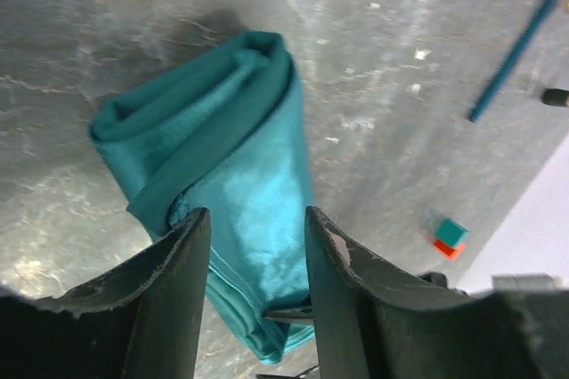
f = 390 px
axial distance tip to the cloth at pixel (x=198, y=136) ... 0.5 inches.
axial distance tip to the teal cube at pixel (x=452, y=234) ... 5.7 inches.
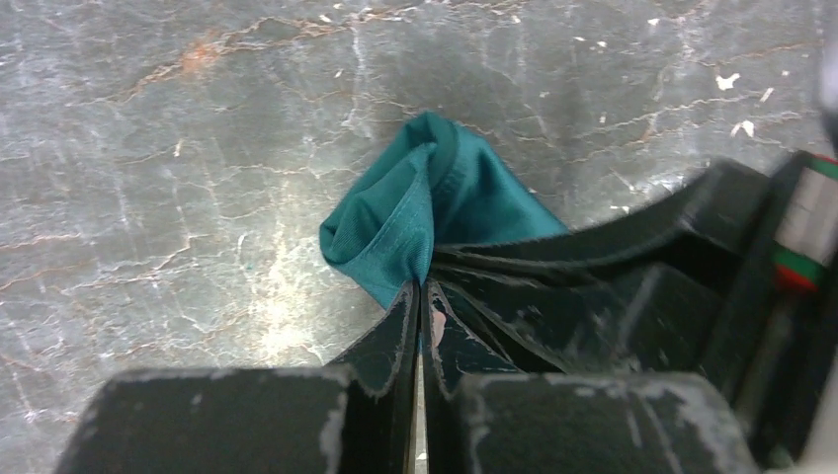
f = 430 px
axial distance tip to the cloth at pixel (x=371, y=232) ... 0.9 inches.
